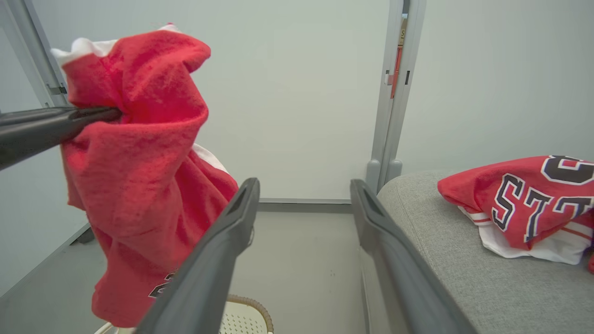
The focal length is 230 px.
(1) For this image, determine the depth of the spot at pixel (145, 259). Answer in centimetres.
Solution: 18.6 centimetres
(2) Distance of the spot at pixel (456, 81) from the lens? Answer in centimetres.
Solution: 59.5 centimetres
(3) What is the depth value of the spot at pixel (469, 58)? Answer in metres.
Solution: 0.565 metres
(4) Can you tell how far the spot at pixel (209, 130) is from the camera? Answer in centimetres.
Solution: 71.6 centimetres
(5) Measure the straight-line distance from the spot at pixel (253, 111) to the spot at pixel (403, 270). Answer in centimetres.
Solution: 66.2 centimetres
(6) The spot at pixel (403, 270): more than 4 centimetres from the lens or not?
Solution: yes
